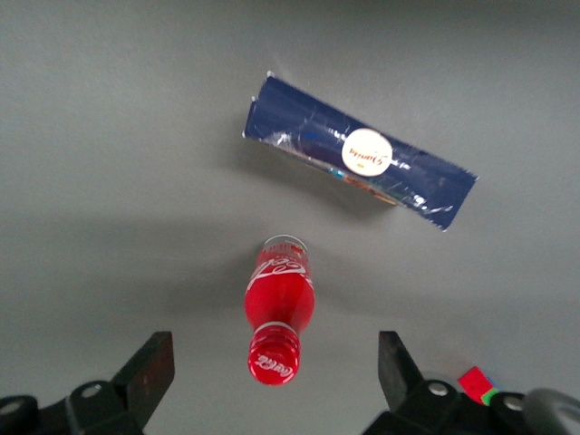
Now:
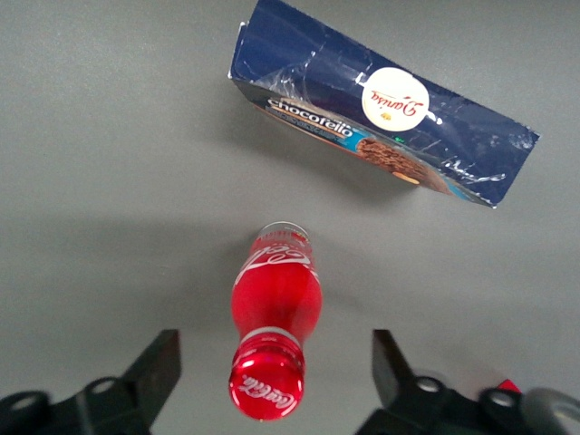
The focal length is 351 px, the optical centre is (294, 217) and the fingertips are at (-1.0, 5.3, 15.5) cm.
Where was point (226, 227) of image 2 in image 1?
[235, 239]
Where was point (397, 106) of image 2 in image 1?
[368, 158]
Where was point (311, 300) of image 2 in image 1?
[306, 301]
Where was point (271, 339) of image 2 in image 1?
[276, 330]
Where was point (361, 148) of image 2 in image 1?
[346, 178]
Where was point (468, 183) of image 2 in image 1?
[424, 213]
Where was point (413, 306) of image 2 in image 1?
[394, 304]
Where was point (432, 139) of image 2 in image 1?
[395, 181]
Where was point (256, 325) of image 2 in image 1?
[265, 320]
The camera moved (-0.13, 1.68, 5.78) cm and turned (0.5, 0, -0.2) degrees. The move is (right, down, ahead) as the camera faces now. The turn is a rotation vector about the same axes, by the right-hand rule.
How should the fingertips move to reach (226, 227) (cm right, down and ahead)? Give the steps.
Match in image 1: (235, 239)
Lens distortion: small
Without the rotation = (235, 239) rotated by (-0.5, 0, 0.2) degrees = (235, 242)
Shift in y = 242 - 227 = 15 px
Pixels from centre = 242 - 217 = 25 px
Depth = (focal length * move down - pixels from centre * move ahead) / shift = (351 * 1.68 - 25 * 5.78) / 15 = (589.68 - 144.5) / 15 = 445.18 / 15 = 29.7 cm
Right of the camera = (x - centre x) * depth / focal length = (226 - 294) * 29.7 / 351 = -5.8 cm
Down from the camera = (y - centre y) * depth / focal length = (227 - 217) * 29.7 / 351 = 0.8 cm
Offset = (right, down, depth) - fingertips = (-5.8, 0.8, 29.7) - (-1.0, 5.3, 15.5) = (-4.8, -4.5, 14.2) cm
Would the fingertips close on that exact spot? no
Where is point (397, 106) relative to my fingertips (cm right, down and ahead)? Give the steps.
Match in image 1: (368, 158)
Lens distortion: small
Without the rotation = (368, 158) rotated by (-0.5, 0, 0.2) degrees = (368, 161)
Shift in y = 161 - 106 = 55 px
Pixels from centre = 161 - 217 = -56 px
Depth = (focal length * move down - pixels from centre * move ahead) / shift = (351 * 1.68 - (-56) * 5.78) / 55 = (589.68 - (-323.68)) / 55 = 913.36 / 55 = 16.6 cm
Right of the camera = (x - centre x) * depth / focal length = (397 - 294) * 16.6 / 351 = 4.9 cm
Down from the camera = (y - centre y) * depth / focal length = (106 - 217) * 16.6 / 351 = -5.2 cm
Offset = (right, down, depth) - fingertips = (4.9, -5.2, 16.6) - (-1.0, 5.3, 15.5) = (5.9, -10.5, 1.1) cm
Would the fingertips close on that exact spot? no
